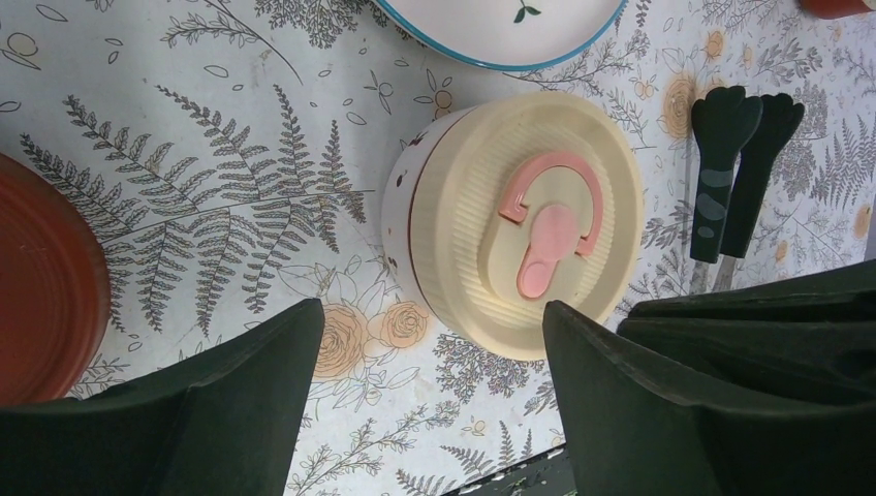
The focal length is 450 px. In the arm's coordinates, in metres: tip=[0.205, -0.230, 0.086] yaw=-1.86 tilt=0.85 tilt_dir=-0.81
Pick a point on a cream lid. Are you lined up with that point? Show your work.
Cream lid: pixel (527, 207)
Going straight down, the gripper lands at: (354, 267)
Error right in the image ~ 0.052 m
Error up in the image ~ 0.031 m
Image right, in the arm's axes = (cos(yaw), sin(yaw)) = (cos(-1.86), sin(-1.86)) = (-0.285, -0.958)
Image up, in the arm's axes = (-sin(yaw), cos(yaw)) = (0.958, -0.285)
Move = error right * image right + error up * image up = 0.052 * (-0.285, -0.958) + 0.031 * (0.958, -0.285) = (0.015, -0.059) m
Goal = tip + move = (0.205, -0.230) + (0.015, -0.059) = (0.220, -0.289) m
Length of the move = sqrt(0.015**2 + (-0.059)**2) = 0.061 m
Lined up (within 0.02 m)? 0.061 >= 0.02, so no
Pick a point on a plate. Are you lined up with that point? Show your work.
Plate: pixel (503, 35)
Going straight down, the gripper lands at: (354, 267)
Error right in the image ~ 0.077 m
Error up in the image ~ 0.115 m
Image right, in the arm's axes = (cos(yaw), sin(yaw)) = (cos(-1.86), sin(-1.86)) = (-0.285, -0.958)
Image up, in the arm's axes = (-sin(yaw), cos(yaw)) = (0.958, -0.285)
Move = error right * image right + error up * image up = 0.077 * (-0.285, -0.958) + 0.115 * (0.958, -0.285) = (0.088, -0.107) m
Goal = tip + move = (0.205, -0.230) + (0.088, -0.107) = (0.293, -0.337) m
Length of the move = sqrt(0.088**2 + (-0.107)**2) = 0.139 m
Lined up (within 0.02 m)? 0.139 >= 0.02, so no
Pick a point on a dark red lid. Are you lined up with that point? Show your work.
Dark red lid: pixel (53, 264)
Going straight down, the gripper lands at: (354, 267)
Error right in the image ~ -0.111 m
Error up in the image ~ 0.014 m
Image right, in the arm's axes = (cos(yaw), sin(yaw)) = (cos(-1.86), sin(-1.86)) = (-0.285, -0.958)
Image up, in the arm's axes = (-sin(yaw), cos(yaw)) = (0.958, -0.285)
Move = error right * image right + error up * image up = -0.111 * (-0.285, -0.958) + 0.014 * (0.958, -0.285) = (0.045, 0.102) m
Goal = tip + move = (0.205, -0.230) + (0.045, 0.102) = (0.250, -0.128) m
Length of the move = sqrt(0.045**2 + 0.102**2) = 0.111 m
Lined up (within 0.02 m)? 0.111 >= 0.02, so no
